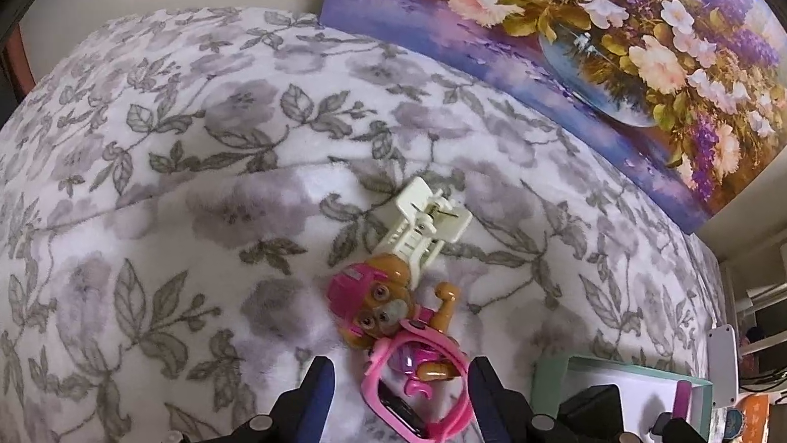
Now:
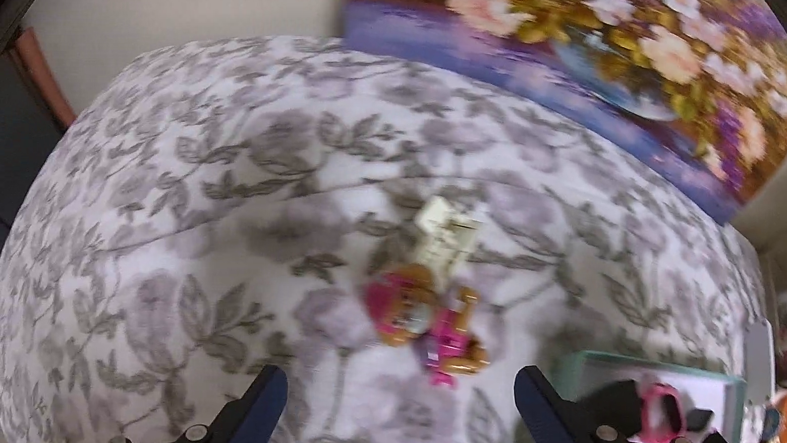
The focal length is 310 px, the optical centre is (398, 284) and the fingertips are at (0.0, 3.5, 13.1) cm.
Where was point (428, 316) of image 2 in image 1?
[400, 314]
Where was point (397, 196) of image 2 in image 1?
[366, 178]
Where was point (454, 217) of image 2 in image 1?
[437, 203]
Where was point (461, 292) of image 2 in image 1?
[436, 288]
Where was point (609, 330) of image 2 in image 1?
[586, 332]
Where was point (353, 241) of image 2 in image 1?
[314, 226]
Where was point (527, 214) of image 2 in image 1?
[506, 208]
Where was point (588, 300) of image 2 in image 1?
[565, 301]
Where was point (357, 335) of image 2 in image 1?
[316, 335]
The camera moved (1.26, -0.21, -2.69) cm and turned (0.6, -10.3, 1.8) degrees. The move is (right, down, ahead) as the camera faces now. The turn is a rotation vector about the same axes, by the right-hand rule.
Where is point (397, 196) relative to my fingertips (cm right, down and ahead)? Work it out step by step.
In image 1: (366, 178)
Lens distortion: small
Without the rotation = (366, 178) rotated by (-0.6, 10.3, -1.8) degrees = (419, 182)
Parallax in x = 419 - 397 = 22 px
Pixels from centre = 419 - 398 = 21 px
Depth = (focal length * move right - pixels from centre * move ahead) / parallax = (310 * 1.26 - 21 * (-2.69)) / 22 = (390.6 - (-56.49)) / 22 = 447.09 / 22 = 20.3 cm
Right of the camera = (x - centre x) * depth / focal length = (397 - 398) * 20.3 / 310 = -0.1 cm
Down from the camera = (y - centre y) * depth / focal length = (196 - 284) * 20.3 / 310 = -5.8 cm
Offset = (right, down, depth) - fingertips = (-0.1, -5.8, 20.3) - (0.0, 3.5, 13.1) = (-0.1, -9.3, 7.2) cm
Would the fingertips close on that exact spot? no
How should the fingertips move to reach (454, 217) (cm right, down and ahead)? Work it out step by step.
In image 1: (437, 203)
Lens distortion: small
Without the rotation = (437, 203) rotated by (-0.6, 10.3, -1.8) degrees = (493, 201)
Parallax in x = 493 - 454 = 39 px
Pixels from centre = 493 - 398 = 95 px
Depth = (focal length * move right - pixels from centre * move ahead) / parallax = (310 * 1.26 - 95 * (-2.69)) / 39 = (390.6 - (-255.55)) / 39 = 646.15 / 39 = 16.6 cm
Right of the camera ≈ 3.1 cm
Down from the camera ≈ -3.7 cm
Offset = (right, down, depth) - fingertips = (3.1, -3.7, 16.6) - (0.0, 3.5, 13.1) = (3.1, -7.2, 3.5) cm
Would the fingertips close on that exact spot? no
